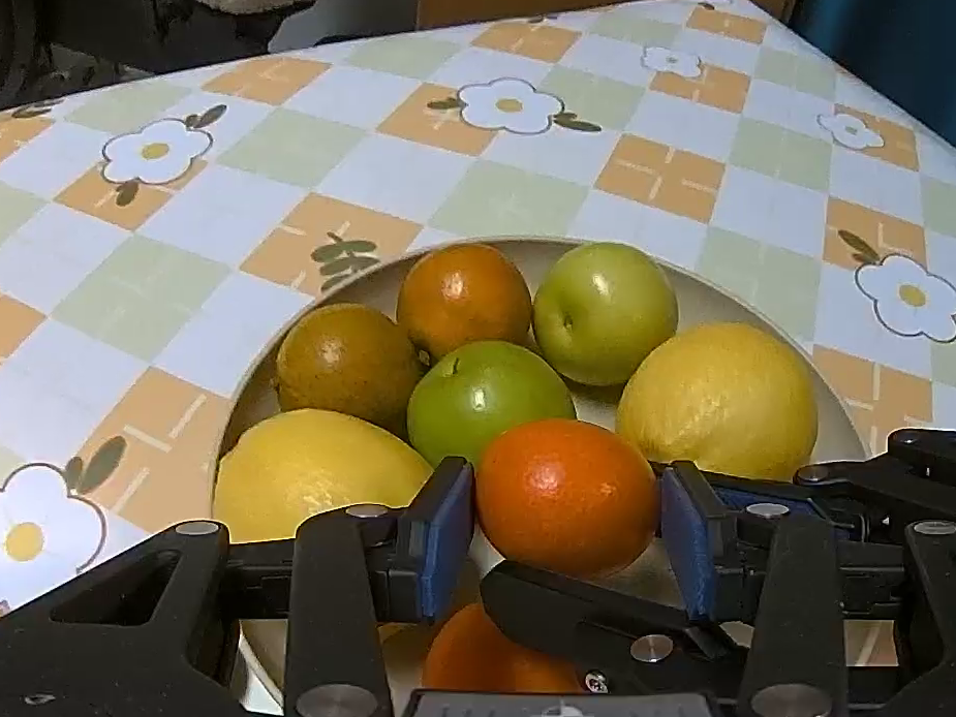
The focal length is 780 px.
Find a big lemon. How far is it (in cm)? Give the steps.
Position in the image: (722, 396)
Opposite edges: (630, 379), (815, 414)
Span in the image = sqrt((815 - 630)**2 + (414 - 379)**2) = 188 px
Physical span ~ 5.2 cm
Depth = focal length * physical span / span in the image = 780 * 5.2 / 188 = 21.6 cm
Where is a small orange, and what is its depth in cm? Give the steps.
Position in the image: (464, 292)
Opposite edges: (396, 311), (528, 286)
Span in the image = sqrt((528 - 396)**2 + (311 - 286)**2) = 134 px
Physical span ~ 4.1 cm
Depth = focal length * physical span / span in the image = 780 * 4.1 / 134 = 23.9 cm
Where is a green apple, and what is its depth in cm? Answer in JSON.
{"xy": [608, 307], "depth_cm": 23.4}
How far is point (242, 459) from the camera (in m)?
0.17
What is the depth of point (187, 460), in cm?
21.9
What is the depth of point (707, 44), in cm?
48.1
